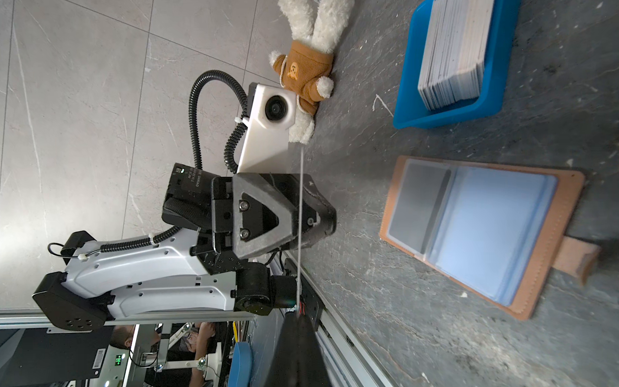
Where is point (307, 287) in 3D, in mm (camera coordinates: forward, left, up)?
(457, 6, -181)

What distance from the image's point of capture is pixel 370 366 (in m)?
0.294

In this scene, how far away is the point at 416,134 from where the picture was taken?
291 millimetres

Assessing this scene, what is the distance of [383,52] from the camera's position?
14.84 inches

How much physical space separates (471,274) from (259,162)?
0.210m

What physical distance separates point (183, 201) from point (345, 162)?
0.282 meters

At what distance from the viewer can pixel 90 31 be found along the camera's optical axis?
529 mm

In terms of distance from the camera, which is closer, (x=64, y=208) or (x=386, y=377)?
(x=386, y=377)

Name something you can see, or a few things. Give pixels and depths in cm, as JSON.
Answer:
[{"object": "card holder", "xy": [478, 221], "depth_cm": 20.5}, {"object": "blue tray", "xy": [443, 116], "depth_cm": 21.6}]

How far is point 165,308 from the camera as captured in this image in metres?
0.364

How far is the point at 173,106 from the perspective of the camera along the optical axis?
624mm

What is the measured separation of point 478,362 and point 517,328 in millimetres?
44

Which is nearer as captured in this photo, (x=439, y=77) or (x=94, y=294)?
(x=439, y=77)

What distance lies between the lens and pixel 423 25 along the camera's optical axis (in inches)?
10.50

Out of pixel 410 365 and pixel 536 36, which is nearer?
pixel 536 36

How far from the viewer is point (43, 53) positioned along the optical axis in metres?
0.500

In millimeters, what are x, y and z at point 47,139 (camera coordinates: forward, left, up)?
(522, 648, 125)

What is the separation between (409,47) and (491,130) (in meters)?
0.126
